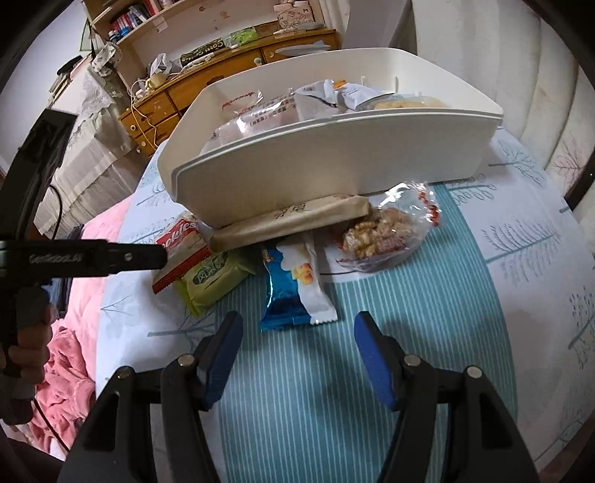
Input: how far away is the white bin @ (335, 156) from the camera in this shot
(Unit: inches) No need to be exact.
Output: I'd say 6 inches.
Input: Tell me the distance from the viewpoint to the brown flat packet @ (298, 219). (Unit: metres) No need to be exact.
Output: 0.15 metres or so.
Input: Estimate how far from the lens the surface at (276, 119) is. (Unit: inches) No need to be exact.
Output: The camera is 6 inches from the surface at (276, 119).
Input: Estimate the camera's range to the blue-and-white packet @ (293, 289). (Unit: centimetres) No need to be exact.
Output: Roughly 15 centimetres from the viewpoint.
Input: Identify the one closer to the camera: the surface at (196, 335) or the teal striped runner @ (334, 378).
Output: The closer one is the teal striped runner @ (334, 378).
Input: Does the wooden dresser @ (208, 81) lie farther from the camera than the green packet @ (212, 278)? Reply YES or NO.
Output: YES
